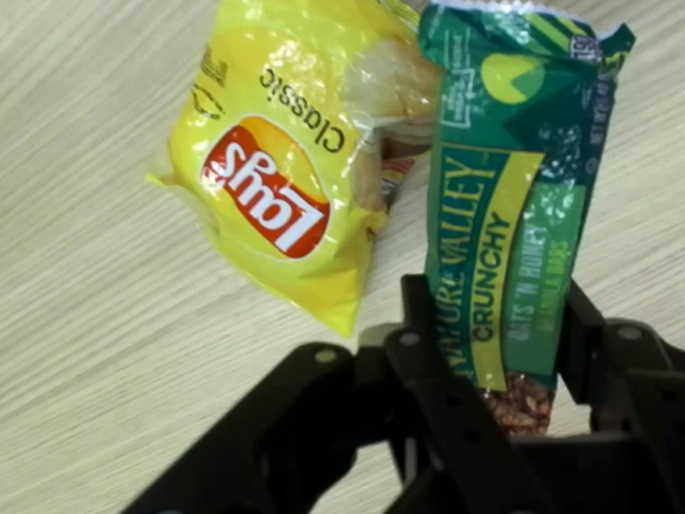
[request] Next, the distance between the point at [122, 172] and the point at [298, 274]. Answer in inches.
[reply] Around 4.7 in, point to point.
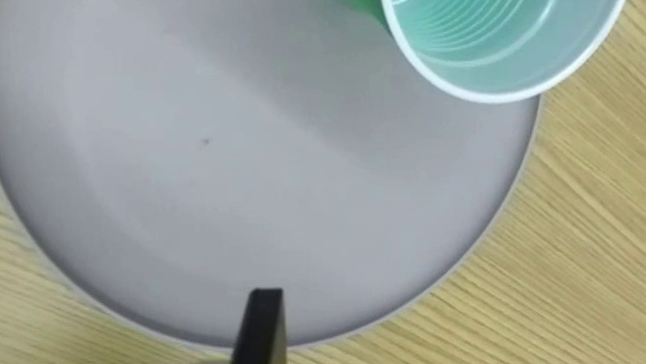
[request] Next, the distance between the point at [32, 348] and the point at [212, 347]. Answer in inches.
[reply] Around 3.4 in, point to point.
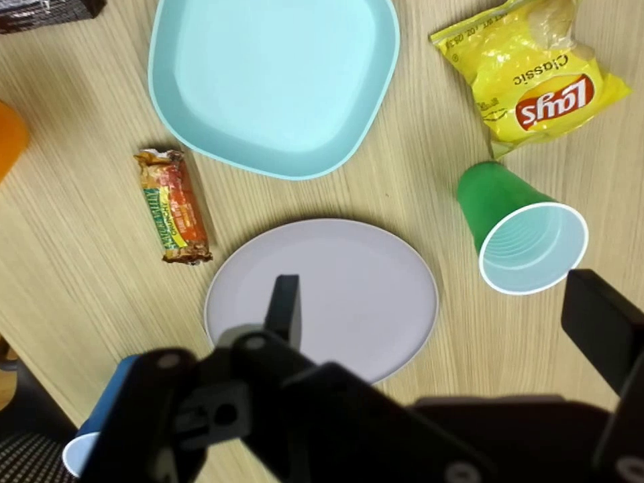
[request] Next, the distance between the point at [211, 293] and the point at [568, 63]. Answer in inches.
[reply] Around 15.8 in, point to point.
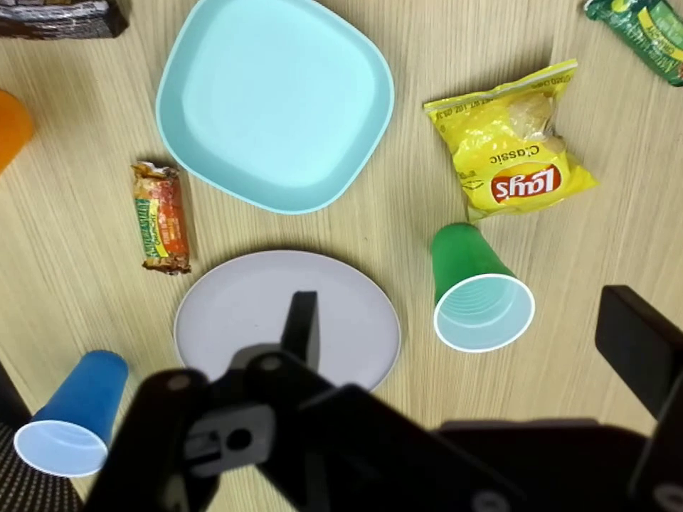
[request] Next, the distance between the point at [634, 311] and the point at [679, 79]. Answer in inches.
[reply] Around 16.7 in, point to point.
